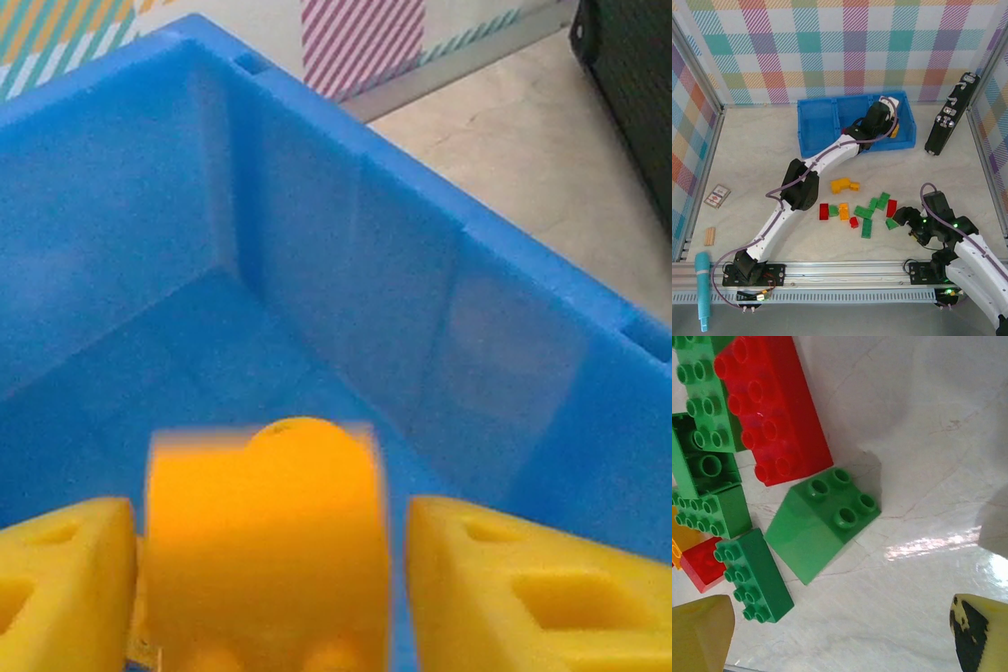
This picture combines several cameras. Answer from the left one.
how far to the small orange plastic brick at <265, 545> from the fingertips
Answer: Around 0.008 m, I'd say.
